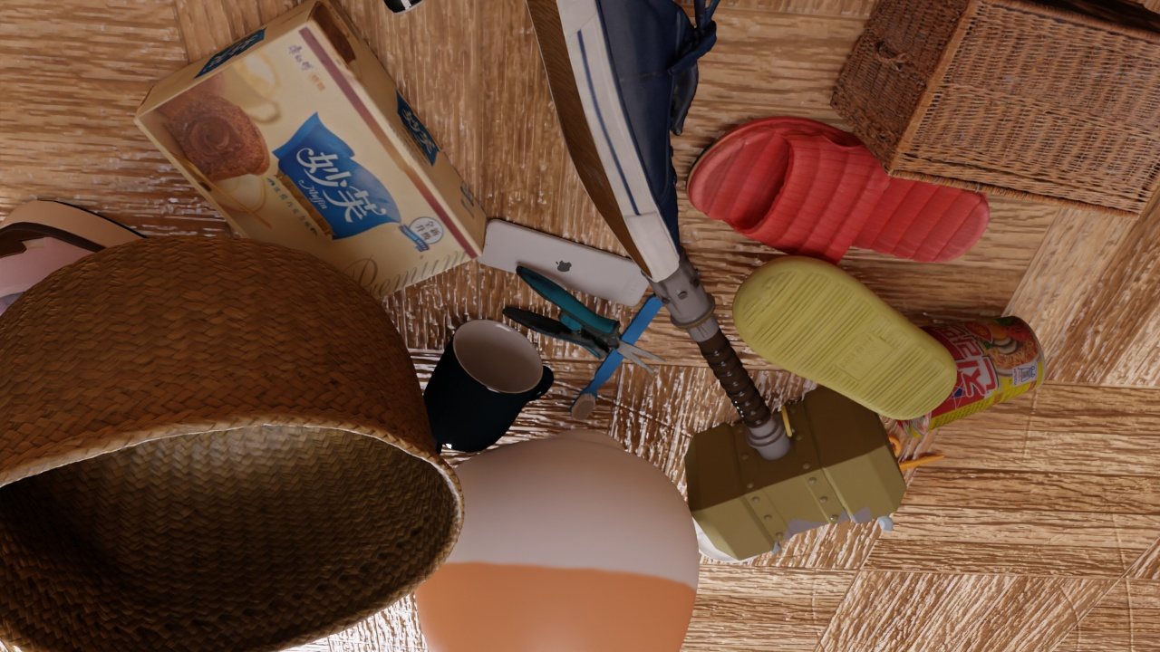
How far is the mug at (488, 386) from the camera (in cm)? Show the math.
Edge pixels: (537, 351), (437, 452)
Actual size across the line of sight ≈ 12.8 cm
Size in pixels = sqrt((537 - 437)^2 + (452 - 351)^2) = 142 px
Focal length ≈ 830 px
Distance = focal length * actual size / size in pixels = 830 * 12.8 / 142 = 74.8 cm
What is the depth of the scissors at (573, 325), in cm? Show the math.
Edge pixels: (516, 308), (650, 371)
Actual size across the line of sight ≈ 12.5 cm
Size in pixels = sqrt((650 - 516)^2 + (371 - 308)^2) = 148 px
Distance = focal length * actual size / size in pixels = 830 * 12.5 / 148 = 70.1 cm
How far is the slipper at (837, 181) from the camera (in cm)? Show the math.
Edge pixels: (707, 148), (966, 251)
Actual size across the line of sight ≈ 21.2 cm
Size in pixels = sqrt((966 - 707)^2 + (251 - 148)^2) = 279 px
Distance = focal length * actual size / size in pixels = 830 * 21.2 / 279 = 63.1 cm
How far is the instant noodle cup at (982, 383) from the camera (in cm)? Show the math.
Edge pixels: (898, 421), (1044, 359)
Actual size across the line of sight ≈ 14.0 cm
Size in pixels = sqrt((1044 - 898)^2 + (421 - 359)^2) = 159 px
Distance = focal length * actual size / size in pixels = 830 * 14.0 / 159 = 73.1 cm
